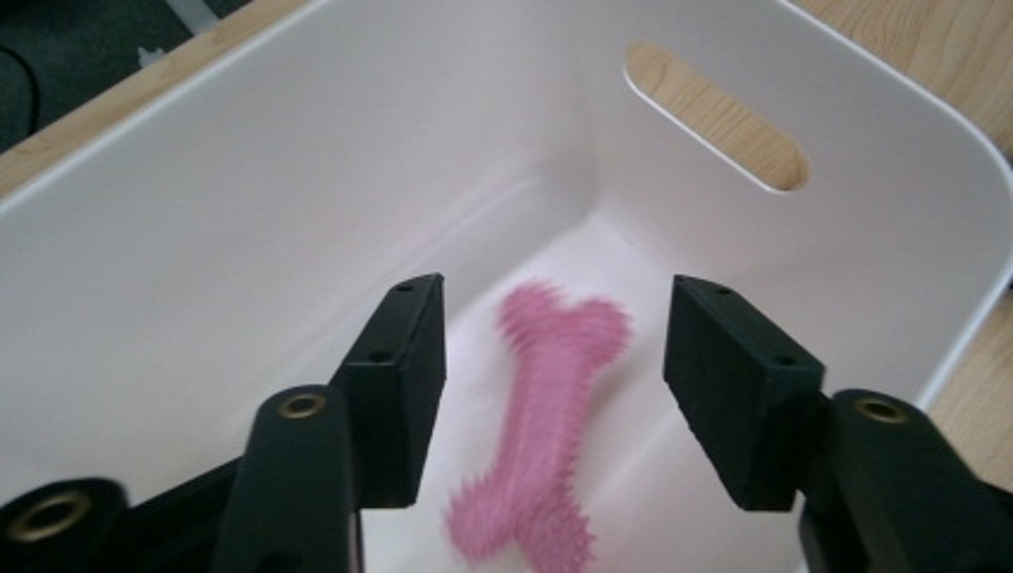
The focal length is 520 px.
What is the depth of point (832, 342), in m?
0.175
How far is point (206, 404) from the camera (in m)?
0.233
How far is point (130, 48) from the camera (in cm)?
119.8
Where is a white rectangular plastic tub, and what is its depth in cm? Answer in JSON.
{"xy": [416, 137], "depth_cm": 22.1}
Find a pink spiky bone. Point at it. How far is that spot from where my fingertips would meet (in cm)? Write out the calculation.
Where the fingertips would meet: pixel (551, 321), depth ~ 11.4 cm
Pink spiky bone: pixel (514, 504), depth ~ 23.0 cm
Forward = object depth - fingertip depth = 23.0 - 11.4 = 11.6 cm
Right of the fingertips ~ -0.6 cm
Down from the fingertips ~ 9.0 cm
Total distance = sqrt(forward**2 + right**2 + down**2) = sqrt(11.6**2 + (-0.6)**2 + 9.0**2) = 14.7 cm
